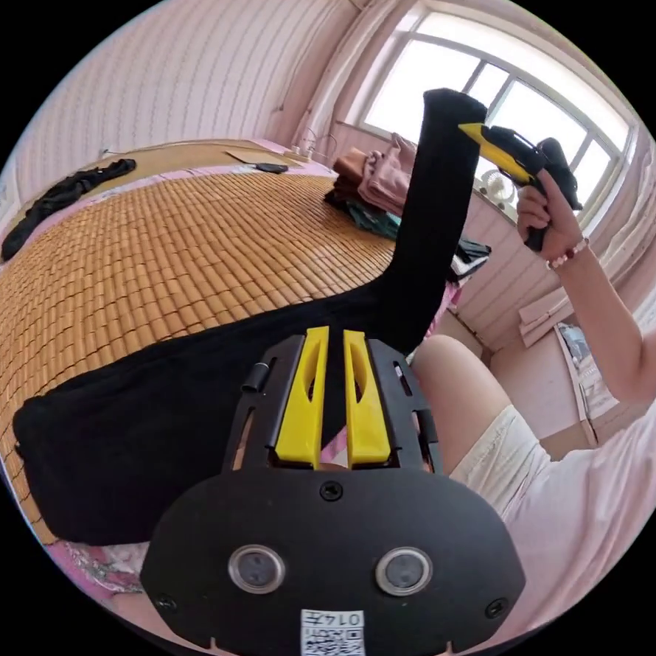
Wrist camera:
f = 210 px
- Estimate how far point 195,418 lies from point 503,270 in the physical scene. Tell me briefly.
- 186 centimetres or so.
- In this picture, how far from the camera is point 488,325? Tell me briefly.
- 149 centimetres, roughly.
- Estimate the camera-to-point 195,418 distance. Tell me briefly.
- It's 19 centimetres away.
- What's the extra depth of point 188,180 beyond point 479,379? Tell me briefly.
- By about 25 centimetres.
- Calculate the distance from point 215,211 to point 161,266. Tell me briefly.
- Around 25 centimetres.
